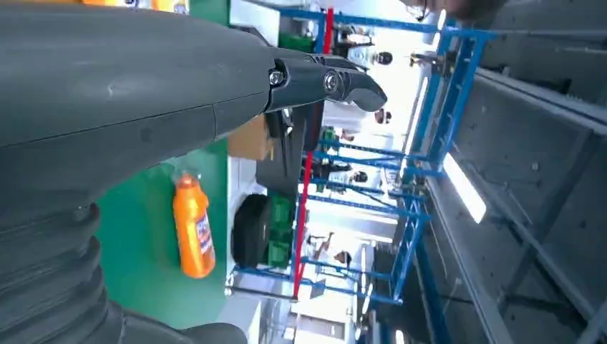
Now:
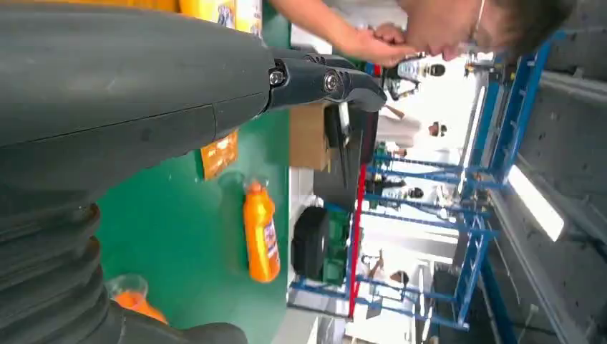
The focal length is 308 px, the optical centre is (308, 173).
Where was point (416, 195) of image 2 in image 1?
[360, 179]
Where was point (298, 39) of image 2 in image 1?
[240, 18]
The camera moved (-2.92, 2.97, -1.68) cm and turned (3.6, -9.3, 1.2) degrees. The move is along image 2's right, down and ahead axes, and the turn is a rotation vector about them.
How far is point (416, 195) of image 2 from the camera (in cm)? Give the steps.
Match in image 1: (360, 179)
Lens distortion: small
With the camera's turn undone = (360, 179) rotated by (-3.6, 9.3, -1.2) degrees = (414, 197)
Parallax in x = 414 - 416 = -2 px, too small to triangulate
Depth by eye ≈ 405.3 cm
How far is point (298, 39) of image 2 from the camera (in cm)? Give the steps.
Match in image 1: (240, 18)
Lens distortion: small
With the camera's turn undone = (240, 18) rotated by (-3.6, 9.3, -1.2) degrees = (289, 46)
Parallax in x = 289 - 298 = -9 px, too small to triangulate
Depth by eye ≈ 92.9 cm
